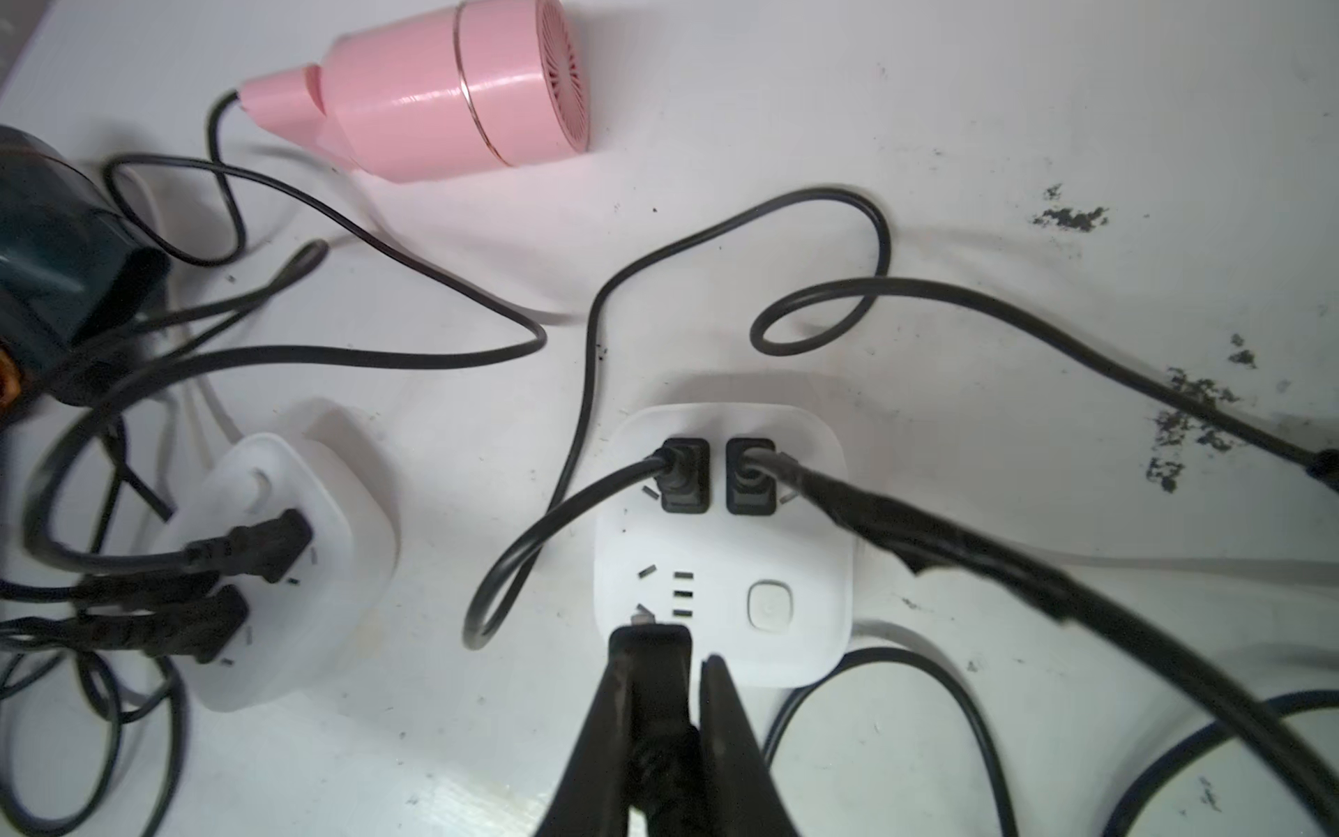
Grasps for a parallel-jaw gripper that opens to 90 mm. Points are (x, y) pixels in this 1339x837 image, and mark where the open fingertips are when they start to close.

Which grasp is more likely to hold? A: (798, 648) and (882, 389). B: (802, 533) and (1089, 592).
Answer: A

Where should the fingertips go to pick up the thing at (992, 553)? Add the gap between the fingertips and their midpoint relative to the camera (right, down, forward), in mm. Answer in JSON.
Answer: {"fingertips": [[910, 641], [970, 491]], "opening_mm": 33, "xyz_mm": [59, 30, 101]}

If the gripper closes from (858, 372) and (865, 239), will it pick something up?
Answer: Yes

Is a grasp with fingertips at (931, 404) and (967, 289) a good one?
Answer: No

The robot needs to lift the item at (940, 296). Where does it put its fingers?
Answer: [[852, 271], [874, 338]]

